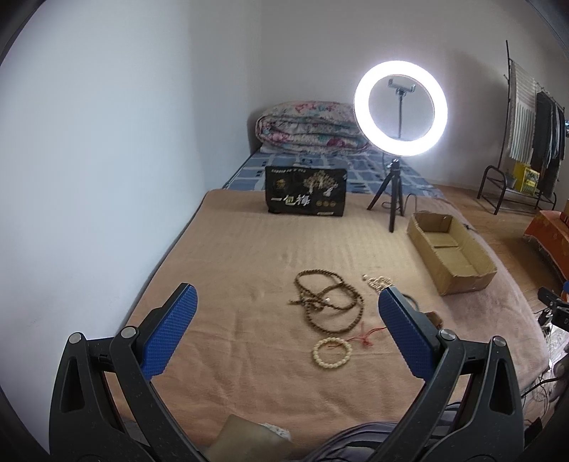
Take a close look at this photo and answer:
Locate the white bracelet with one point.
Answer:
(333, 352)

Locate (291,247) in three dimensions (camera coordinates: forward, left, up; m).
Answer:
(0.528, -0.015, -0.055)

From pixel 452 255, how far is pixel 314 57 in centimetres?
163.3

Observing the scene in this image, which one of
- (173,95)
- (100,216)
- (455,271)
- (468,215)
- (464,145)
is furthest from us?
(464,145)

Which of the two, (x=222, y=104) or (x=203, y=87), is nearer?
(x=203, y=87)

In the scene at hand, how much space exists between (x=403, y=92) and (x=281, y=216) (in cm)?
49.3

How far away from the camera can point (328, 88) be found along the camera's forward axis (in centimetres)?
145.4

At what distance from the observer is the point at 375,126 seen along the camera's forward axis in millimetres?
497

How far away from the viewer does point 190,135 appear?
59.2 cm

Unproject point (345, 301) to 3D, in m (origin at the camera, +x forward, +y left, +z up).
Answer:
(0.384, -0.114, -0.147)

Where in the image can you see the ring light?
[400,108]

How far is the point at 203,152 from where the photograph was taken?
694mm

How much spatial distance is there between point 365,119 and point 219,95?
1.965ft

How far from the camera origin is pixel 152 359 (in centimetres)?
6.0

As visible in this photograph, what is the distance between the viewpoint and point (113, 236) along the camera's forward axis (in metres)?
0.326

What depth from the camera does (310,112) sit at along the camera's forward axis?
1.154 meters

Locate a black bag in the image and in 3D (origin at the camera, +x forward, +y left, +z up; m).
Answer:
(306, 192), at (0.625, -0.060, 0.091)

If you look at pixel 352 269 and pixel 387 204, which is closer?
pixel 352 269

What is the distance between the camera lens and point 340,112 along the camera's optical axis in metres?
1.138

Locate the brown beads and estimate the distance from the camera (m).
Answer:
(327,306), 0.364 m

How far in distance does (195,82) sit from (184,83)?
0.216ft
